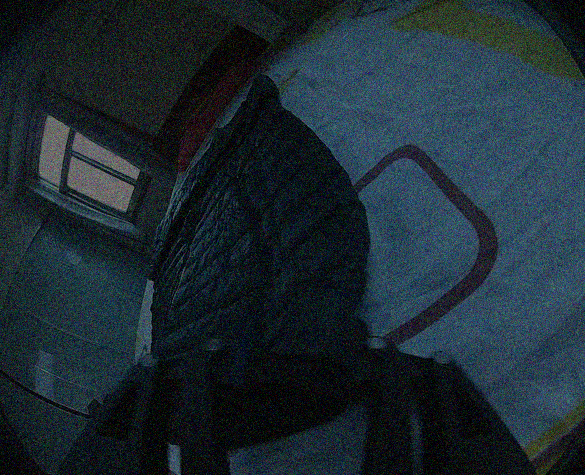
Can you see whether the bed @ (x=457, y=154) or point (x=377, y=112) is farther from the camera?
Point (x=377, y=112)
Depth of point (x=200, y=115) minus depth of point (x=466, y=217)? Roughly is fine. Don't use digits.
One thousand one hundred thirty-three millimetres
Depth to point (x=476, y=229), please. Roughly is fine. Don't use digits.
Seventy-three millimetres
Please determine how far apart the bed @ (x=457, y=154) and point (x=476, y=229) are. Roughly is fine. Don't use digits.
Forty-two millimetres
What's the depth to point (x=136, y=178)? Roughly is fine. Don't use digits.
One thousand eight hundred ninety-two millimetres
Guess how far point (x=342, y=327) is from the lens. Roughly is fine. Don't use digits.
Ninety millimetres
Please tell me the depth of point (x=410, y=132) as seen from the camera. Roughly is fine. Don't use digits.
One hundred twelve millimetres
